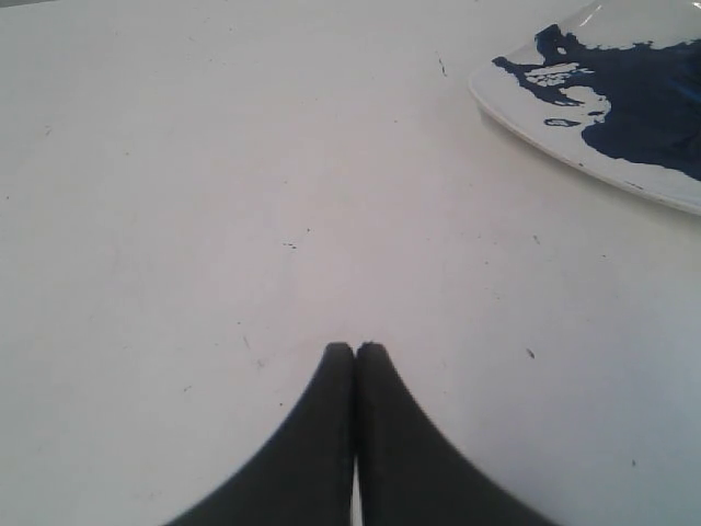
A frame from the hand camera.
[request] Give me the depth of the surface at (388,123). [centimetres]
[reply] Approximately 40.0 centimetres
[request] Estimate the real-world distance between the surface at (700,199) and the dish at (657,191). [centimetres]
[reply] Approximately 2.1 centimetres
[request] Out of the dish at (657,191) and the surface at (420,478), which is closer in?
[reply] The surface at (420,478)
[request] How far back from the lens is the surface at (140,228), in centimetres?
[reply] Approximately 34.0 centimetres
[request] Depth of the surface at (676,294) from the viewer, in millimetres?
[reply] Approximately 269 millimetres
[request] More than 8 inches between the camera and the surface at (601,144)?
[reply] Yep
